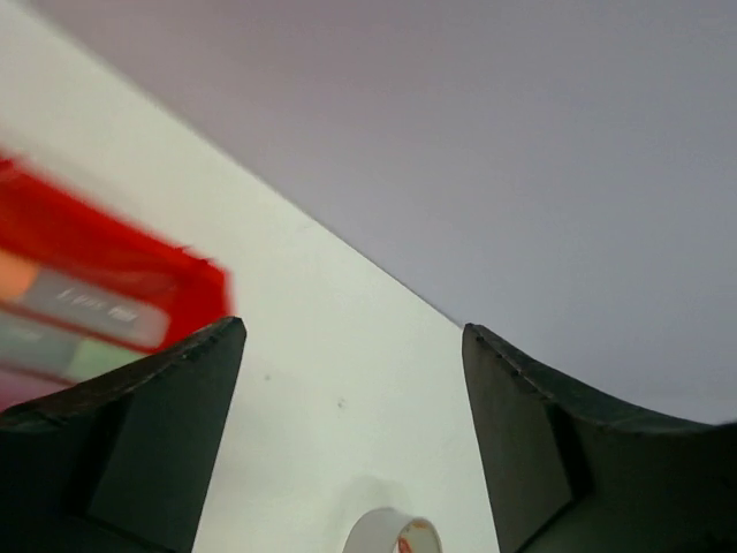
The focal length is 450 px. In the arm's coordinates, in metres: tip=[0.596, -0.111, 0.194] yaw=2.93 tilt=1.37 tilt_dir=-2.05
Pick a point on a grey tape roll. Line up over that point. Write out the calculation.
Grey tape roll: at (389, 531)
Where the gripper would land: (102, 376)
Error right in the image ~ 0.221 m
Error up in the image ~ -0.098 m
Image right, in the arm's axes = (cos(yaw), sin(yaw)) = (cos(2.93), sin(2.93)) = (-0.978, 0.210)
Image up, in the arm's axes = (-sin(yaw), cos(yaw)) = (-0.210, -0.978)
Move = error right * image right + error up * image up = 0.221 * (-0.978, 0.210) + (-0.098) * (-0.210, -0.978) = (-0.196, 0.142) m
New position = tip + move = (0.596, -0.111) + (-0.196, 0.142) = (0.400, 0.031) m
Length of the move = sqrt((-0.196)**2 + 0.142**2) = 0.242 m
Lined up before moving (within 0.02 m)? 0.242 >= 0.02, so no
